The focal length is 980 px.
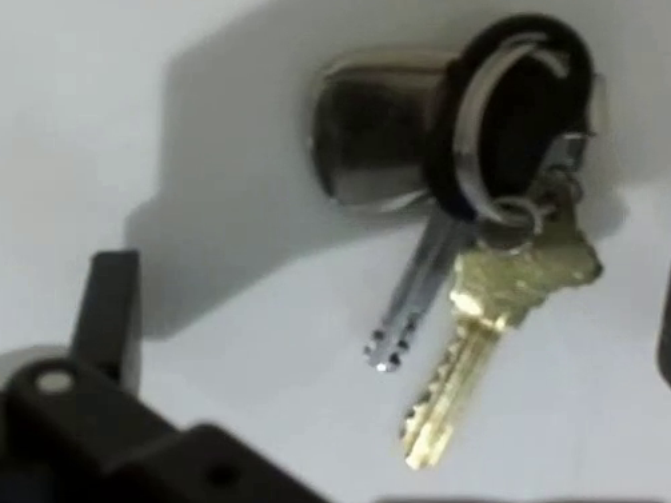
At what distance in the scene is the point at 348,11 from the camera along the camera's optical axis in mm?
152

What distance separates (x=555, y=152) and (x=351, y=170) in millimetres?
30

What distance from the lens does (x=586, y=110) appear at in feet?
0.48

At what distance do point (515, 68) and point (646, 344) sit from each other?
0.195ft

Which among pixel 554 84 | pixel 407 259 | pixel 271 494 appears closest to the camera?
pixel 271 494

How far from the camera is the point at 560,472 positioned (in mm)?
177

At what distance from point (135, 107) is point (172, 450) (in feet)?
0.23

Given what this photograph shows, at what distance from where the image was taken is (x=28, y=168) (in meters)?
0.15

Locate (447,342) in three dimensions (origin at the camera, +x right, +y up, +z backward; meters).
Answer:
(0.018, -0.015, -0.169)

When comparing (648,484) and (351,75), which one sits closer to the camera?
(351,75)

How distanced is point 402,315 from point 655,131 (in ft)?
0.17

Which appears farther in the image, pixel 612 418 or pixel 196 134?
pixel 612 418

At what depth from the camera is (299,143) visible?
0.16m

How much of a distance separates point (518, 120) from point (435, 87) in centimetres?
1.3

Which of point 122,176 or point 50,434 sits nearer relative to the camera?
point 50,434

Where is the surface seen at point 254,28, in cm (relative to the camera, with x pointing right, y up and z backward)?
(-1.3, 3.5, -15.1)

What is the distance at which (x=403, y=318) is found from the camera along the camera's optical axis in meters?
0.17

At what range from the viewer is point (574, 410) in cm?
17.5

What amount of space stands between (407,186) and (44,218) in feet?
0.19

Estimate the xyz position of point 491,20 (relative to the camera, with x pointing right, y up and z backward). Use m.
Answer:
(0.024, 0.037, -0.156)

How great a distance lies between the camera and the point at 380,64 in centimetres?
14.9

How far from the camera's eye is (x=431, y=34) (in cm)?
15.5

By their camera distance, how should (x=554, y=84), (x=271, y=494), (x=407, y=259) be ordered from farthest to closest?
(x=407, y=259)
(x=554, y=84)
(x=271, y=494)
